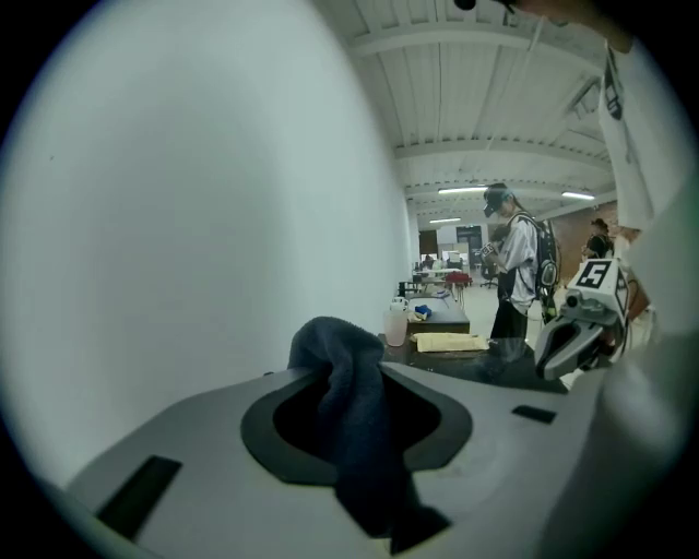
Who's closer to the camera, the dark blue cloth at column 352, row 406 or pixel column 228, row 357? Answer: The dark blue cloth at column 352, row 406
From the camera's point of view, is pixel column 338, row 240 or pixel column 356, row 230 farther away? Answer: Pixel column 356, row 230
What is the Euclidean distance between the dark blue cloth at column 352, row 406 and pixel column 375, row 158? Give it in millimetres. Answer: 1116 mm
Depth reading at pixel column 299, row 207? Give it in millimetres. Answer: 259 mm
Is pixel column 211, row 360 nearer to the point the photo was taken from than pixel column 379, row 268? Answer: Yes
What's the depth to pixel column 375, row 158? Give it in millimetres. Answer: 846 mm
